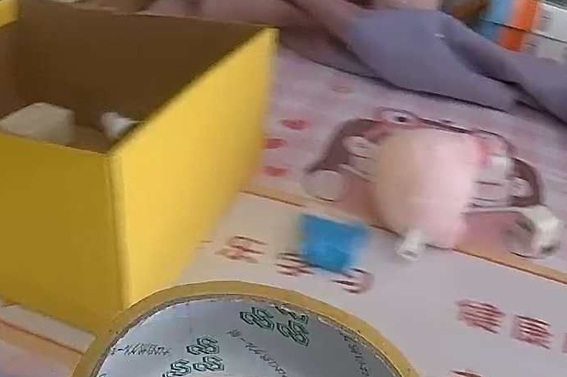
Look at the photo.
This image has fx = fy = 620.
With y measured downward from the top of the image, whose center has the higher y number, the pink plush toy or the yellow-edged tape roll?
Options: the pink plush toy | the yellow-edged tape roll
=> the yellow-edged tape roll
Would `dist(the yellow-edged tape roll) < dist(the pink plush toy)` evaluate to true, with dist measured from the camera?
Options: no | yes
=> yes
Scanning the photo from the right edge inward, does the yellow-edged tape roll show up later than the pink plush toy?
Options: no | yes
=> yes
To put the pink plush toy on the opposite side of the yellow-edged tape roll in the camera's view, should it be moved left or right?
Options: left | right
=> left
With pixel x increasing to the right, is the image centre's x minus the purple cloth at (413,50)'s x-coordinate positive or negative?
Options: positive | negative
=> negative
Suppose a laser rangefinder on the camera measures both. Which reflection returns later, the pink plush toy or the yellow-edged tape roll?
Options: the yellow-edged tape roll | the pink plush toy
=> the pink plush toy
